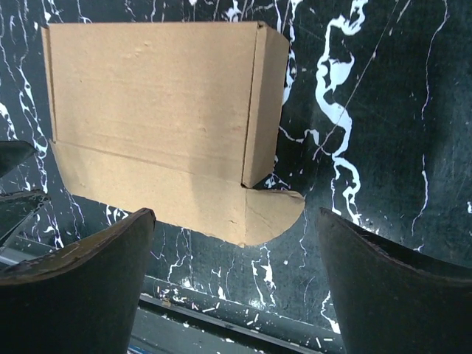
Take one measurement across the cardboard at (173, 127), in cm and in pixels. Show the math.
Actual span ≈ 13.6 cm
Edge pixels: (172, 22), (174, 224)
Span in the image = √((174 − 172)² + (224 − 22)²) = 202 px
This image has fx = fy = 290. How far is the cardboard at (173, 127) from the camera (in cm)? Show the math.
Distance from the camera = focal length × actual span / span in the image = 290 × 13.6 / 202 = 19.5 cm
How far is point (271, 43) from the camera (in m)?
0.162
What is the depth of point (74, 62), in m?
0.212
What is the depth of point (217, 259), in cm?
26.6
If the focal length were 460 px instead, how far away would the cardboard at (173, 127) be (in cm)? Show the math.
Distance from the camera = focal length × actual span / span in the image = 460 × 13.6 / 202 = 31.0 cm
